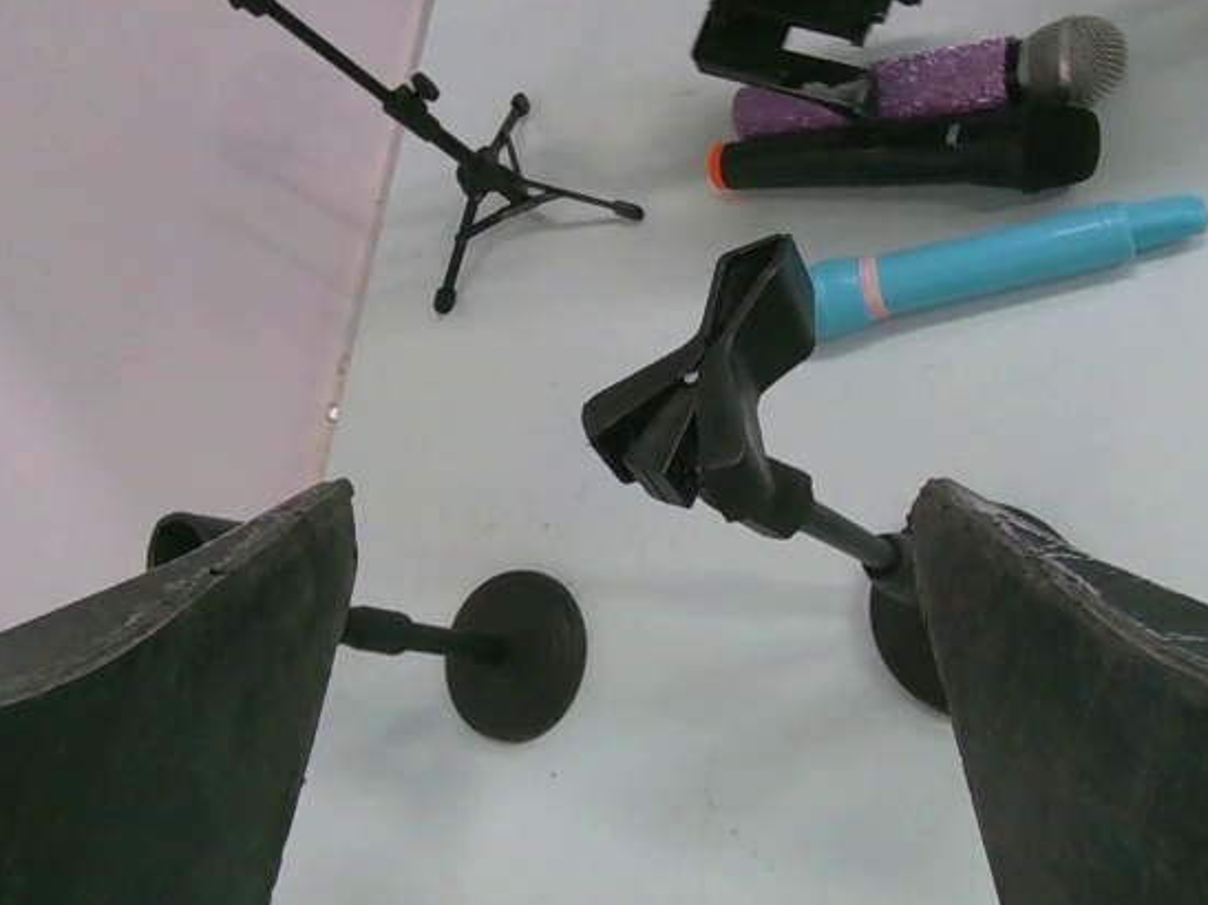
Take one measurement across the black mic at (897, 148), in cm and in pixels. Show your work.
Physical span ≈ 23.8 cm
Opposite edges: (714, 148), (1098, 148)
Span in pixels = 1098 - 714 = 384 px
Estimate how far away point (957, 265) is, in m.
0.523
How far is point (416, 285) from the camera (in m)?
0.823
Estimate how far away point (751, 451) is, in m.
0.234
